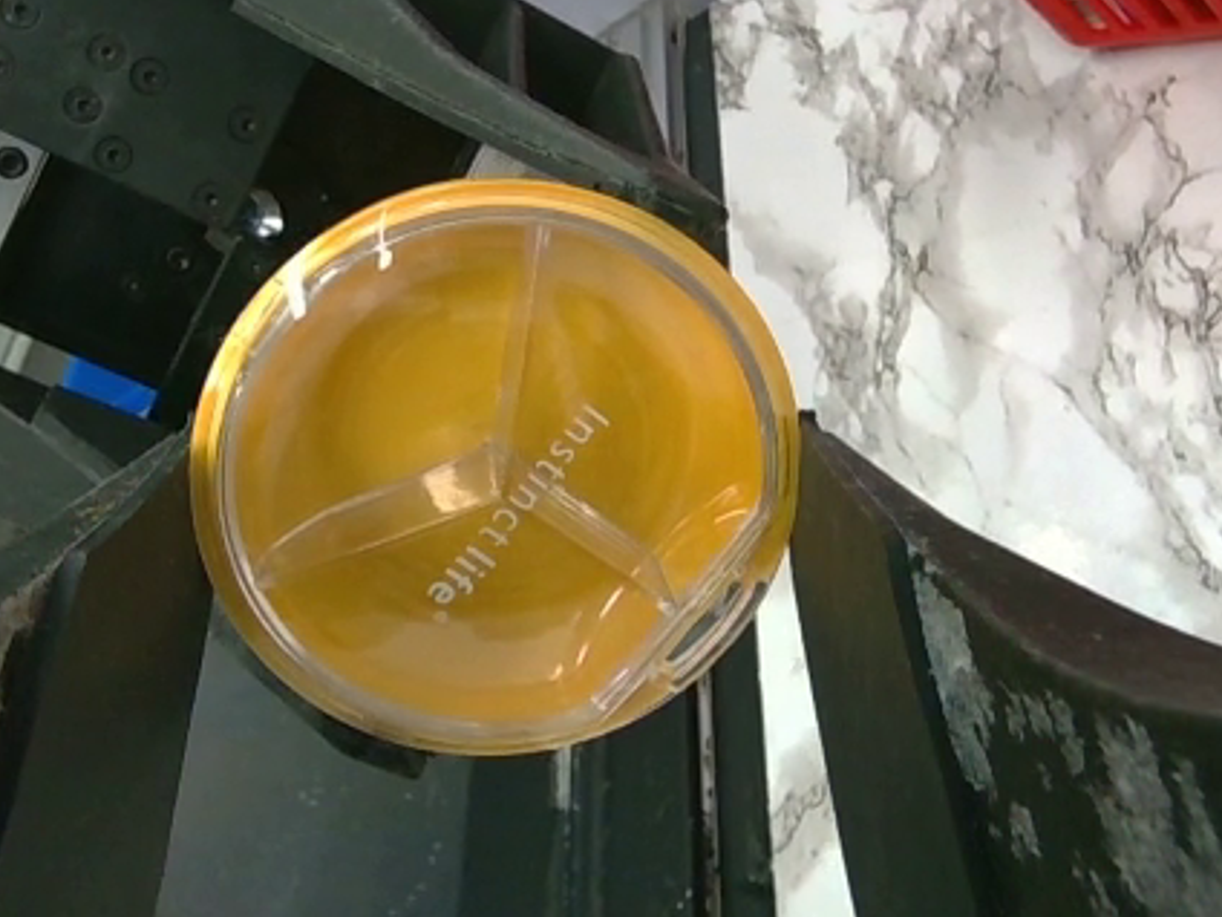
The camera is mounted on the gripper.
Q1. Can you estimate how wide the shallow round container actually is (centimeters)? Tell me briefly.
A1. roughly 7.2 centimeters

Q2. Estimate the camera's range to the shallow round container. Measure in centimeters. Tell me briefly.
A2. 14.0 centimeters from the camera.

